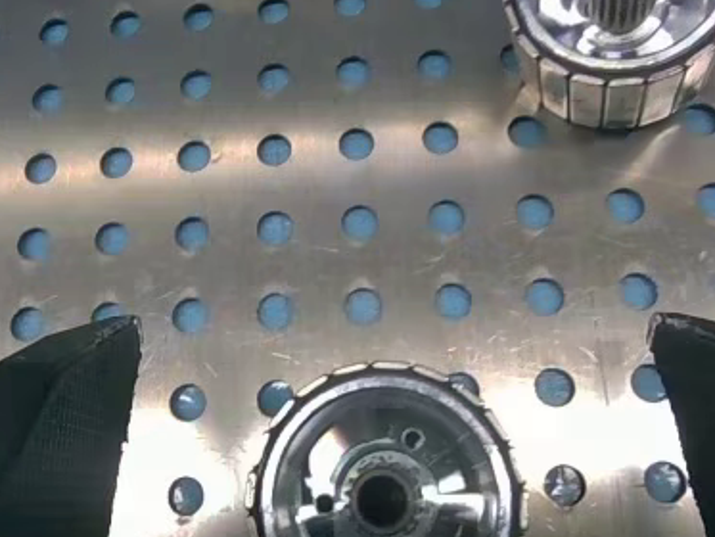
lens-to-point at <0, 438> distance (centimeters) = 6.7
more distant: the point at <646, 98> or the point at <96, 41> = point at <96, 41>
farther object (the point at <424, 183> | the point at <25, 426>) = point at <424, 183>
